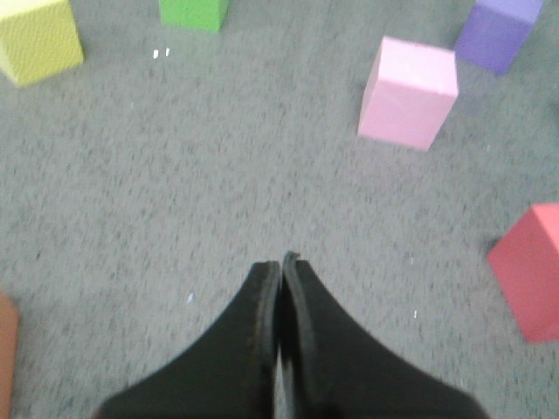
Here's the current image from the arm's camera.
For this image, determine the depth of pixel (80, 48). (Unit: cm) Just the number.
38.5

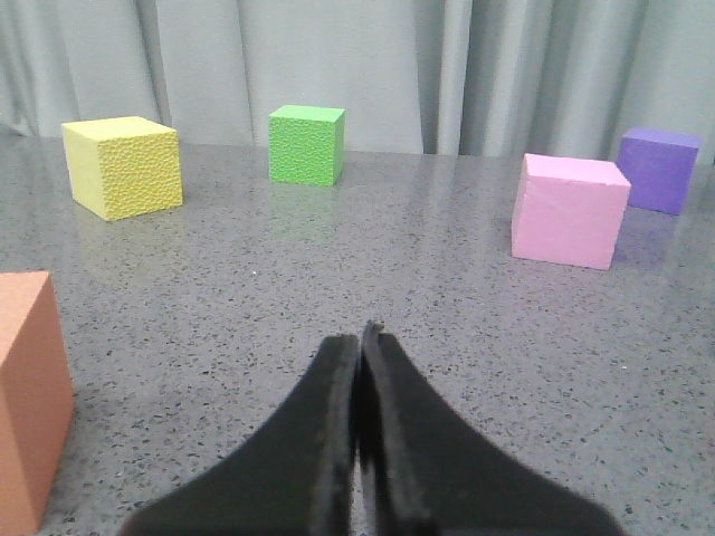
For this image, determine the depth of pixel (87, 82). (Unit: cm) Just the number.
58.4

